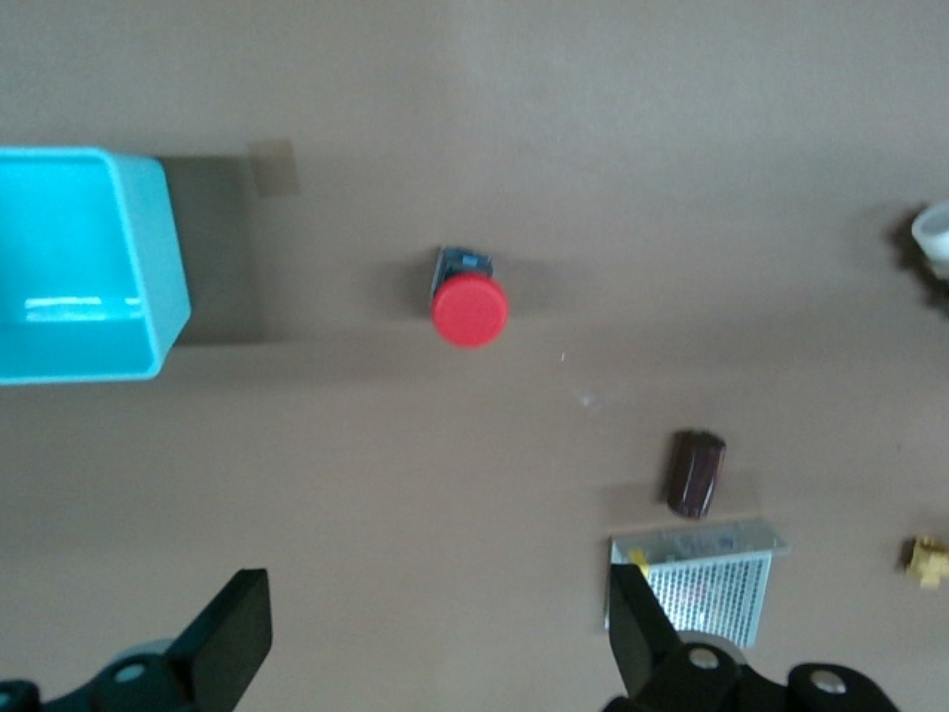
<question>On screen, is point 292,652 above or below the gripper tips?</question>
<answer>Below.</answer>
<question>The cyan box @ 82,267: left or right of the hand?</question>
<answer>Left.</answer>
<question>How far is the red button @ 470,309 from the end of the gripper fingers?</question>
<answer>About 5.9 inches.</answer>
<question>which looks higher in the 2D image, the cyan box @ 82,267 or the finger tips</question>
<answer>The cyan box @ 82,267.</answer>
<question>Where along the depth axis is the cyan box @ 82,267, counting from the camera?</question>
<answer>About 12.9 inches.</answer>
